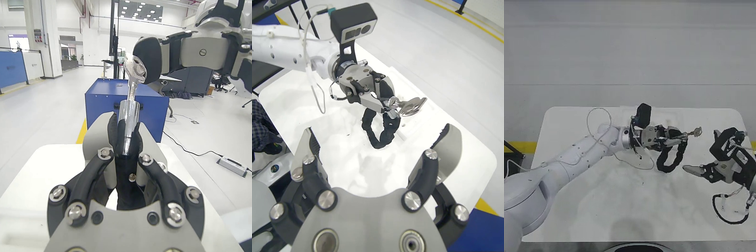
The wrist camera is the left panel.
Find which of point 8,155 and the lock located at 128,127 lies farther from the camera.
point 8,155
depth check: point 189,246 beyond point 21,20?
no
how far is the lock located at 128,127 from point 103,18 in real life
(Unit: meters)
8.13 m
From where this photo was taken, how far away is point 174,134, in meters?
2.07 m
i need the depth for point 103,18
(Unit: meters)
6.19 m
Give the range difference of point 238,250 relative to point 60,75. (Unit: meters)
-5.94 m
